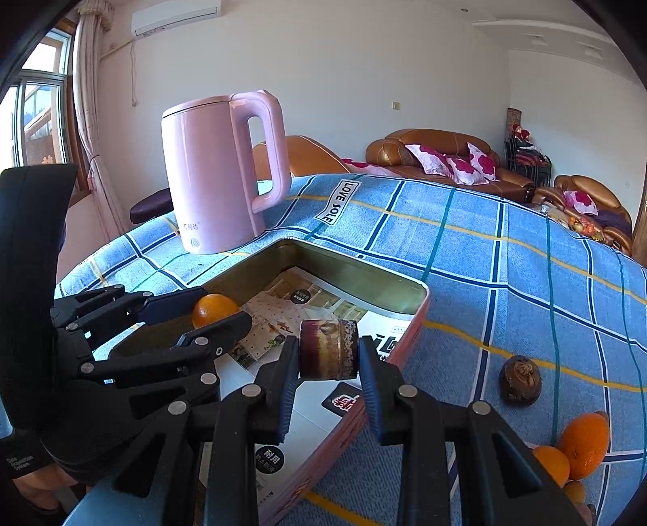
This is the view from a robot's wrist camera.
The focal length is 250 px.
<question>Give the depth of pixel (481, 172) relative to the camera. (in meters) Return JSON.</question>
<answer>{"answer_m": 2.190}</answer>
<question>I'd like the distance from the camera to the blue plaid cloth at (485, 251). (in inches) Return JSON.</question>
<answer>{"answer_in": 10.0}</answer>
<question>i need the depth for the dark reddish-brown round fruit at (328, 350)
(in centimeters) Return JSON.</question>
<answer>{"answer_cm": 11.4}</answer>
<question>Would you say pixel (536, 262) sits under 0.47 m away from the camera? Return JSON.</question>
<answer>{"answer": true}</answer>
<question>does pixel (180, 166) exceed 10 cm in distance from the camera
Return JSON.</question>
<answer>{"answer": true}</answer>
